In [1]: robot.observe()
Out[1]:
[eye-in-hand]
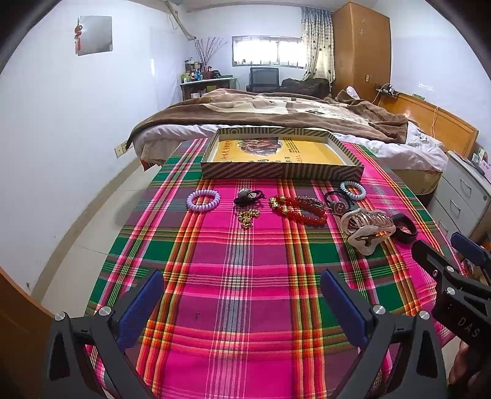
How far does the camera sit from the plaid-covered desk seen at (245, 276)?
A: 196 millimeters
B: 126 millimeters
A

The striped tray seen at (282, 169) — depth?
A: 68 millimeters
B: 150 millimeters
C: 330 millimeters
C

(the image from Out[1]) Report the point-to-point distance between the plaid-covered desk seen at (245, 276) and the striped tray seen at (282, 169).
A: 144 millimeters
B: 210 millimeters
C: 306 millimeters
B

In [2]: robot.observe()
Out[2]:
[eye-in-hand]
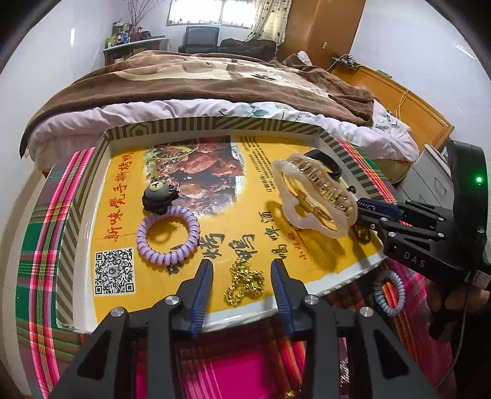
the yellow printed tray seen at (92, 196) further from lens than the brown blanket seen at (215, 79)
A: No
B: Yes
A

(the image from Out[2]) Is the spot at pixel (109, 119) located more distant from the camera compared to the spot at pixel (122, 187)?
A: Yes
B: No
A

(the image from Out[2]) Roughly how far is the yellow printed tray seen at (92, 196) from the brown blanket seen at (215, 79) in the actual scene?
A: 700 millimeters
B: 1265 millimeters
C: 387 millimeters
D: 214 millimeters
A

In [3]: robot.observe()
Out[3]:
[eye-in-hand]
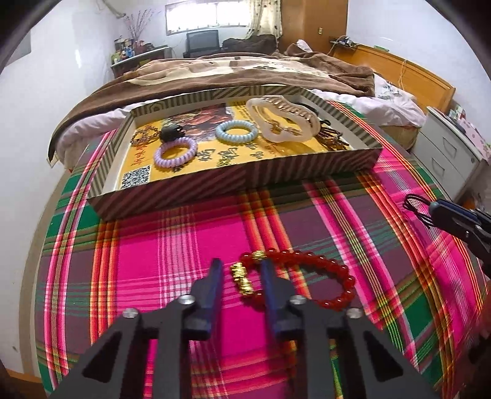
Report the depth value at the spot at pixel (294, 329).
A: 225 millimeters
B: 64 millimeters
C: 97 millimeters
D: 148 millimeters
B

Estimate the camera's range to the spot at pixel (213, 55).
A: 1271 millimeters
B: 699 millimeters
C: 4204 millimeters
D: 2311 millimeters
A

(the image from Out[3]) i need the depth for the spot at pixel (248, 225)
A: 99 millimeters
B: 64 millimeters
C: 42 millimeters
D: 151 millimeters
D

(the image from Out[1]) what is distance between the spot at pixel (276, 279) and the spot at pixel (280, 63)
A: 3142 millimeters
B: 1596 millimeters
A

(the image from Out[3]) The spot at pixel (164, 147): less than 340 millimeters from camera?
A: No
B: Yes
B

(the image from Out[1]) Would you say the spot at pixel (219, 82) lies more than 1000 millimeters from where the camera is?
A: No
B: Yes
B

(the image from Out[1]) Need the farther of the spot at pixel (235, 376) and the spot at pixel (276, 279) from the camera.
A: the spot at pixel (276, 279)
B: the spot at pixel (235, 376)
A

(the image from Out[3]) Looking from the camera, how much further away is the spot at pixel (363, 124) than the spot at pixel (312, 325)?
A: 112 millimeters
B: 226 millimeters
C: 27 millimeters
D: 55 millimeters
B

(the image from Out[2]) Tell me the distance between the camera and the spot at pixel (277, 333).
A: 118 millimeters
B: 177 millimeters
A

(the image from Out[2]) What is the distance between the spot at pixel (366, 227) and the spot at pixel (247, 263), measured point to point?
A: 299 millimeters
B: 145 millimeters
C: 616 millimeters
B

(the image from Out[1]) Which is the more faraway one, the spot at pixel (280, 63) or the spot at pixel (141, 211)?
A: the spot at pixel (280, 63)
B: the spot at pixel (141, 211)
A

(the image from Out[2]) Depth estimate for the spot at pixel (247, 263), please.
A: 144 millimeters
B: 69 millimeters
A

